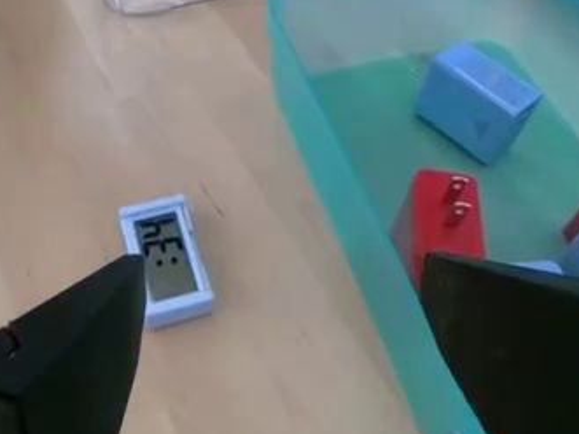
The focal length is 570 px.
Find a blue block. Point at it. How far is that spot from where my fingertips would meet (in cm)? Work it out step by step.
Where the fingertips would meet: at (294, 281), depth ≈ 10.9 cm
Blue block: at (478, 100), depth ≈ 30.8 cm
Forward = object depth - fingertip depth = 30.8 - 10.9 = 19.9 cm
Right of the fingertips ≈ 11.9 cm
Down from the fingertips ≈ -6.4 cm
Straight-line distance = sqrt(forward^2 + right^2 + down^2) = sqrt(19.9^2 + 11.9^2 + (-6.4)^2) = 24.1 cm
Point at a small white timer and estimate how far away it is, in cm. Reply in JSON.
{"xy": [156, 221], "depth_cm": 29.3}
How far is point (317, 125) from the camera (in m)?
0.28
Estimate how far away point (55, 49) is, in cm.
39.0
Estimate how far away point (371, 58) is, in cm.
37.9
